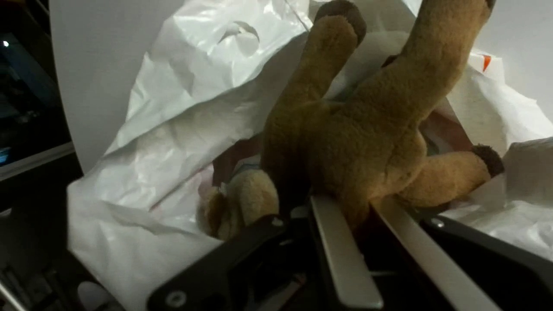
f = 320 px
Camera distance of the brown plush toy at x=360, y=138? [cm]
Roughly 11.4cm.
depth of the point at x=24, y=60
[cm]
174.1cm, roughly.
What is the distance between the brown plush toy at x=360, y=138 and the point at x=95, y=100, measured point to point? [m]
The distance is about 0.389m.
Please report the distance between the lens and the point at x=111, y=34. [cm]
Close to 34.5cm.
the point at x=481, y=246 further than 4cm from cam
Yes
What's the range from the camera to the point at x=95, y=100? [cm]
39.7cm.
